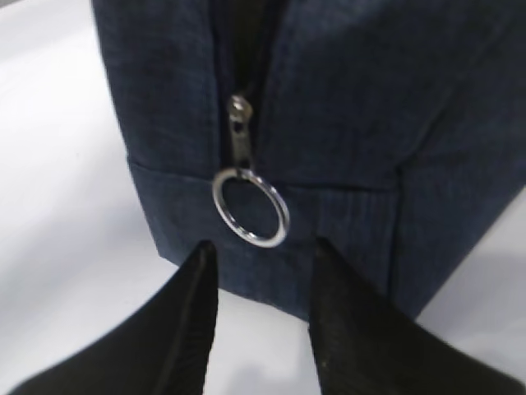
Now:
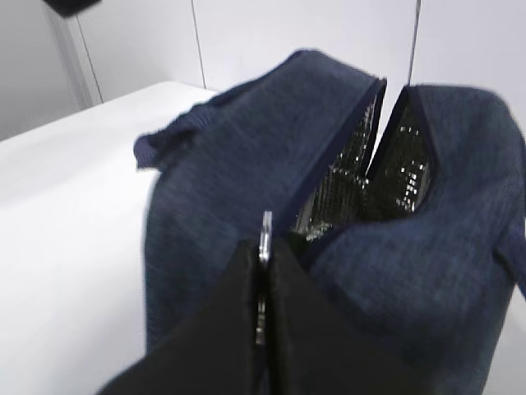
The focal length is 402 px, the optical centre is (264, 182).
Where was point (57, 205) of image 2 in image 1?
[44, 61]
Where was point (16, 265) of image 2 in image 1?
[4, 115]
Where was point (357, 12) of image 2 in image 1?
out of view
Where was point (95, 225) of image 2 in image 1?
[85, 75]
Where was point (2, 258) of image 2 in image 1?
out of view
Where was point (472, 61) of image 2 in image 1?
out of view
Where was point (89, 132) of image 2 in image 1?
out of view
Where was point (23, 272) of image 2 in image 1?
[11, 120]
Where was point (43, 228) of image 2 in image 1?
[31, 82]
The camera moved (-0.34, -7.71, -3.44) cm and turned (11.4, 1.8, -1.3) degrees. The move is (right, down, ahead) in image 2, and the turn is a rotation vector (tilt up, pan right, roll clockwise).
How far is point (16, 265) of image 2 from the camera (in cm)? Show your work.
Same point in image 1: (4, 115)
Lens distortion: small
Corrected for the turn = (4, 115) rotated by (-11.4, -1.8, 1.3) degrees = (-10, 189)
Shift in y = 189 - 265 = -76 px
Pixels from centre = 189 - 182 = 7 px
Depth = (focal length · move down - pixels from centre · move ahead) / shift = (402 · (-7.71) - 7 · (-3.44)) / (-76) = (-3099.42 - (-24.08)) / (-76) = -3075.34 / (-76) = 40.5 cm
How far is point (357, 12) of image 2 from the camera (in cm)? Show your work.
Same point in image 1: out of view, so can't triangulate
Estimated depth ≈ 52.3 cm
